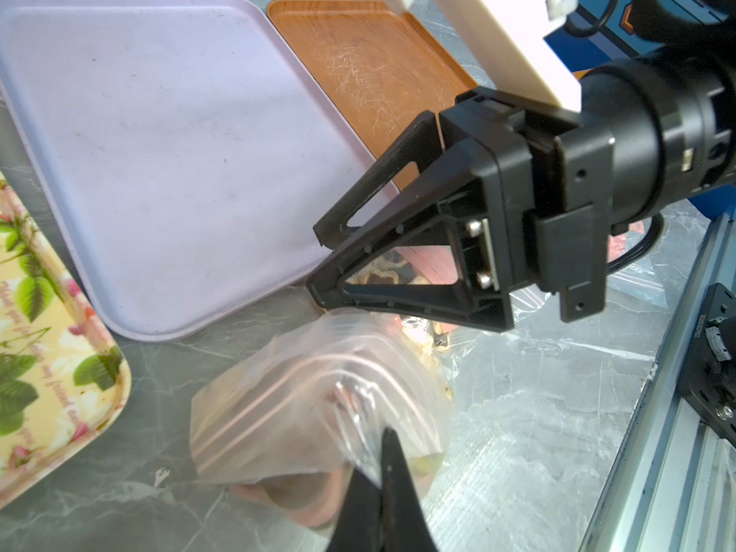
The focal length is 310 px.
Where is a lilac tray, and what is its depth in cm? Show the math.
Pixel: (195, 150)
Edge pixels: (43, 183), (306, 71)
Span in pixels = √((306 − 43)² + (183 − 71)²) = 286 px
Real span ≈ 23.0 cm
Depth = focal length × real span ÷ span in pixels = 310 × 23.0 ÷ 286 = 24.9 cm
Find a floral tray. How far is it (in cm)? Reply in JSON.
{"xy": [38, 371], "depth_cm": 15.4}
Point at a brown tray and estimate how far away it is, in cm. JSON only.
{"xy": [387, 73], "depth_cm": 37.7}
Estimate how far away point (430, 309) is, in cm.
13.1
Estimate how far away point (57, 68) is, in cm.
23.5
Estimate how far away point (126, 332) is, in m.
0.170
